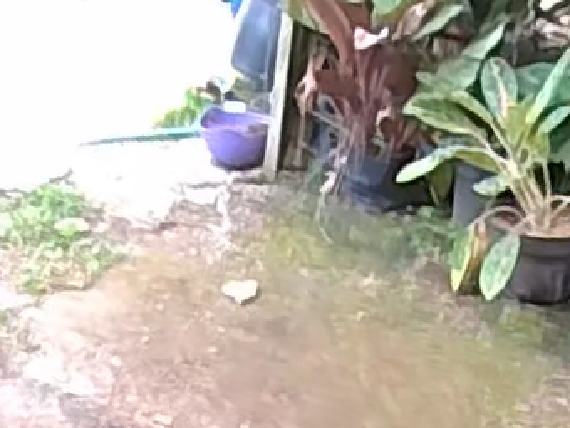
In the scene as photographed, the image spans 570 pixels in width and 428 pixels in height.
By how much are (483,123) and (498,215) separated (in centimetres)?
18.7

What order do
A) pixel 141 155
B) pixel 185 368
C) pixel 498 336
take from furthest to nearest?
pixel 141 155, pixel 498 336, pixel 185 368

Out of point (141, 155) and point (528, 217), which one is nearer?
point (528, 217)

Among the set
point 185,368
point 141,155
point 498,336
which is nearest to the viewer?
point 185,368

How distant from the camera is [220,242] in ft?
7.346

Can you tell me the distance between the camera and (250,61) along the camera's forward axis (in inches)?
111.49

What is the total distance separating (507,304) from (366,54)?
598 millimetres

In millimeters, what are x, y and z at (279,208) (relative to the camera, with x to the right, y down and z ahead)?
(-12, -11, 2398)

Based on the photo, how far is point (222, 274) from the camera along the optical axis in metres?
2.116

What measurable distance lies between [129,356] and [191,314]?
17.8cm

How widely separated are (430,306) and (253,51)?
999 mm

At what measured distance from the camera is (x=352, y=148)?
239.1 cm

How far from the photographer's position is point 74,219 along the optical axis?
226.5cm

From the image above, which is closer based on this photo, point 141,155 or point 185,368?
point 185,368

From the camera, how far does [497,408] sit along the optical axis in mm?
1726

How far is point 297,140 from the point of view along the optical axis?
2.484 m

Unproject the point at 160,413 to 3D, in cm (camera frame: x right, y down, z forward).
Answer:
(-18.9, 30.3, 166.5)

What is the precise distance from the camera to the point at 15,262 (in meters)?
2.072

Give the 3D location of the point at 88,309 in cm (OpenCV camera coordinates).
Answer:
(-34.6, 16.9, 193.9)

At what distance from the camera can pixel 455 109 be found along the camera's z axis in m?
2.124

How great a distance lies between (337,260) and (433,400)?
0.535 metres

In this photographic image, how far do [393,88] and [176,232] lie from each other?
544mm

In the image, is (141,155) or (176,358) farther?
(141,155)
